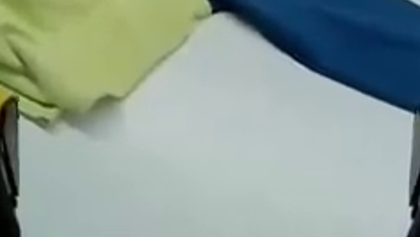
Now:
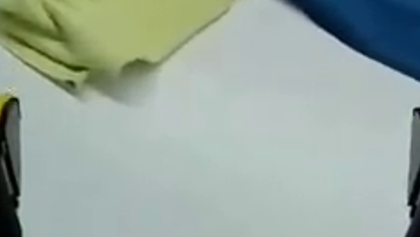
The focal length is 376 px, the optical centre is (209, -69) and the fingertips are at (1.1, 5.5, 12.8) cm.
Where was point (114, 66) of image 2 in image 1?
[83, 104]
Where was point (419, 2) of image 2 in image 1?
[377, 18]
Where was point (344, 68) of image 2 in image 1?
[306, 91]
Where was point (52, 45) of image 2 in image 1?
[22, 82]
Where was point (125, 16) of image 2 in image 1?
[88, 50]
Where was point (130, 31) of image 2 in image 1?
[94, 65]
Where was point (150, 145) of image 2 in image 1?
[124, 177]
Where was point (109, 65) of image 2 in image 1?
[77, 102]
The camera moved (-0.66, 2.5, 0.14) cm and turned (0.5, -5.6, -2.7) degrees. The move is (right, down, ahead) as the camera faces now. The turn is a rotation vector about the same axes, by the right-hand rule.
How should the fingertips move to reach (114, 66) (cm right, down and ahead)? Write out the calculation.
Match in image 1: (83, 104)
Lens distortion: too large to triangulate
Depth by eye: about 23.9 cm
Right of the camera: about -6.4 cm
Down from the camera: about 9.2 cm
From the fingertips = (right, down, depth) - fingertips = (-6.4, 9.2, 23.9) - (1.1, 5.5, 12.8) = (-7.5, 3.7, 11.1) cm
Would the fingertips close on that exact spot? no
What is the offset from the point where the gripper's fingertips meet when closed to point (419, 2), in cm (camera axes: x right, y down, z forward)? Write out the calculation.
Match in image 1: (377, 18)
Lens distortion: large, but it mostly cancels out here
With the camera's turn undone = (377, 18) rotated by (-0.5, 5.6, 2.7) degrees = (419, 35)
Shift in y = 35 - 2 = 33 px
Pixels from centre = 35 - (-69) = 104 px
Depth = (focal length * move down - pixels from centre * move ahead) / shift = (376 * 2.5 - 104 * 0.14) / 33 = (940 - 14.56) / 33 = 925.44 / 33 = 28.0 cm
Right of the camera: about 17.8 cm
Down from the camera: about 6.0 cm
From the fingertips = (right, down, depth) - fingertips = (17.8, 6.0, 28.0) - (1.1, 5.5, 12.8) = (16.7, 0.5, 15.2) cm
Would the fingertips close on that exact spot? no
